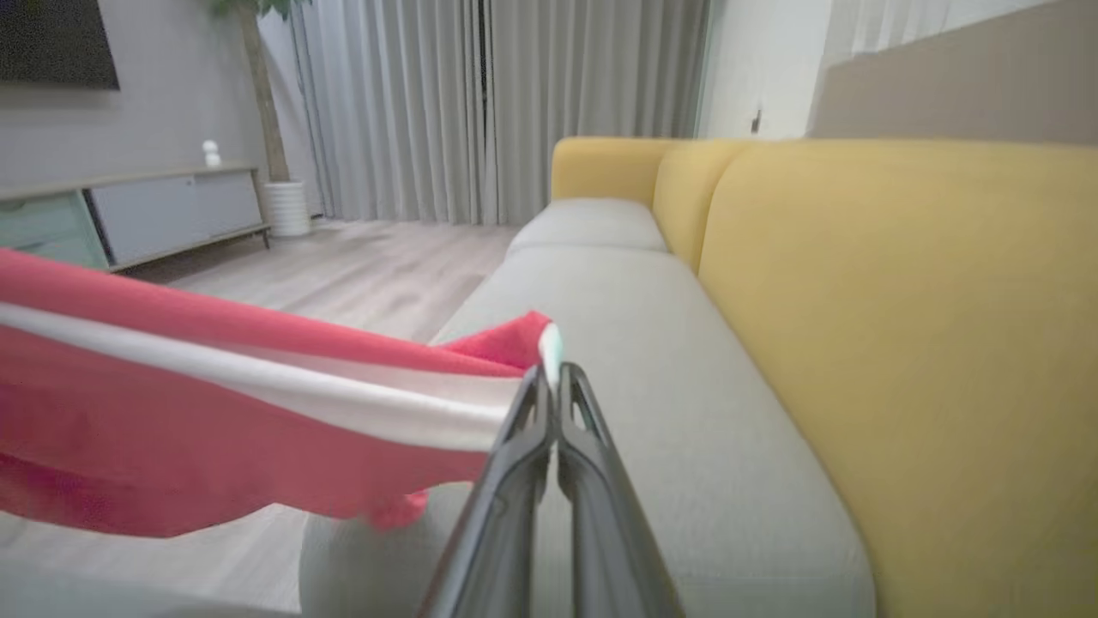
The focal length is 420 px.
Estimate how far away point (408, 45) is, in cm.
291.7
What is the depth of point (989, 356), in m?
0.316
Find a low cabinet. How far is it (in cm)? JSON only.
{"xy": [129, 215], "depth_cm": 170.9}
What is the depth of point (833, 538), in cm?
38.4
